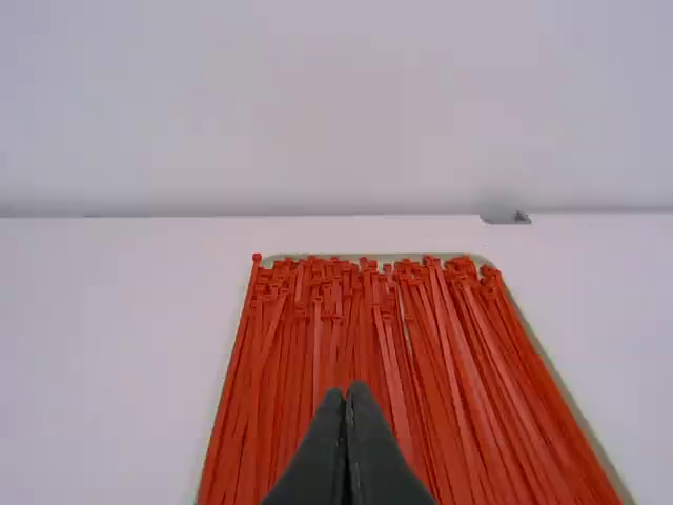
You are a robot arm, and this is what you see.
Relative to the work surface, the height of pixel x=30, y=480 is 0.0 cm.
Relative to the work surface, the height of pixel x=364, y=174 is 4.7 cm.
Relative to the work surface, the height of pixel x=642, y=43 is 21.6 cm.
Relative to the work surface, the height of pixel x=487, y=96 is 15.2 cm.
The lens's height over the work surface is 26.1 cm.
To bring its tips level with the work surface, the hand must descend 18.1 cm.
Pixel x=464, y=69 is 18.3 cm above the work surface.
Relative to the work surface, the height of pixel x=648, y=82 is 17.1 cm.
